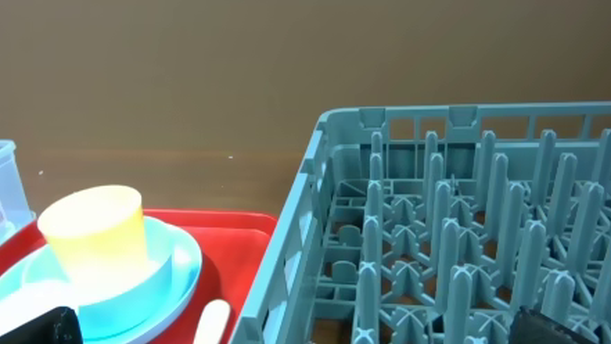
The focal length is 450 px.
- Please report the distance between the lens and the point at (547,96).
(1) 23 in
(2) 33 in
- 1
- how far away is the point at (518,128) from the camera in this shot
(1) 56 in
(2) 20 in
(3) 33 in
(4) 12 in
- 2
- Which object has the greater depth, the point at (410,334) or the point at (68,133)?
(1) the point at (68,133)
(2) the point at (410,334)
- 1
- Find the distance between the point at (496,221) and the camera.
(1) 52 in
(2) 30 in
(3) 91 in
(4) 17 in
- 4
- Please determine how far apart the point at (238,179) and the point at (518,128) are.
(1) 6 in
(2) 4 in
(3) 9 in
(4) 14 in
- 4
